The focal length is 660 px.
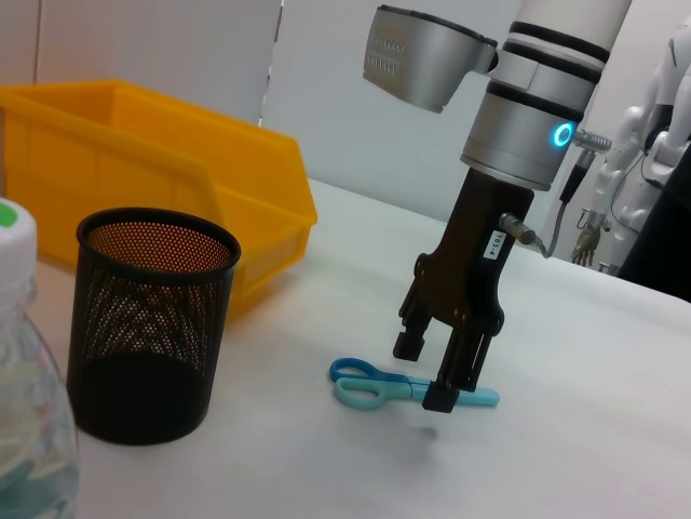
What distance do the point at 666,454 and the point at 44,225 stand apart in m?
0.484

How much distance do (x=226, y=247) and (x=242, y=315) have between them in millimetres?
145

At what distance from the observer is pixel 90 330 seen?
33.1 cm

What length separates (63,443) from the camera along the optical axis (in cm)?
17.5

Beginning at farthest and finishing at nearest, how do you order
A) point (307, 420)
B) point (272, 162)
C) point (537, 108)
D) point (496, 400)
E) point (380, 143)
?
point (380, 143) → point (272, 162) → point (496, 400) → point (307, 420) → point (537, 108)

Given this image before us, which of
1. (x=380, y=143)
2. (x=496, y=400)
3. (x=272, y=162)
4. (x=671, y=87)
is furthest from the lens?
(x=671, y=87)

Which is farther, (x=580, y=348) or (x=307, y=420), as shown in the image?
(x=580, y=348)

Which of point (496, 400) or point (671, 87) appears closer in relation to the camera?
point (496, 400)

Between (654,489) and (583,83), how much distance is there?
0.266m

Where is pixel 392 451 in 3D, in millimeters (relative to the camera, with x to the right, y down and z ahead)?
(33, 114, 397)

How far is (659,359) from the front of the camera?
619 millimetres

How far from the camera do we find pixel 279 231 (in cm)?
56.5

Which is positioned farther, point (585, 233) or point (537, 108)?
point (585, 233)

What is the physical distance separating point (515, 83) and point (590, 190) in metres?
2.290

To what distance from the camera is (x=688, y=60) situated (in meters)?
1.901

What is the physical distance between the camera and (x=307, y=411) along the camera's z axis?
0.414 meters

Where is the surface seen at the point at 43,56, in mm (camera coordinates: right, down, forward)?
(-226, -158, 511)

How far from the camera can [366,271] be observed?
644 mm

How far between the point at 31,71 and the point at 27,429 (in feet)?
1.380

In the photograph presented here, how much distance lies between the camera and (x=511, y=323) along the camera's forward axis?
2.007 ft

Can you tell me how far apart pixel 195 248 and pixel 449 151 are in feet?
1.796

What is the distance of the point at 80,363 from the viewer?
0.340m

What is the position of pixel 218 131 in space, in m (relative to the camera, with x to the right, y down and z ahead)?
(-0.102, -0.112, 0.564)
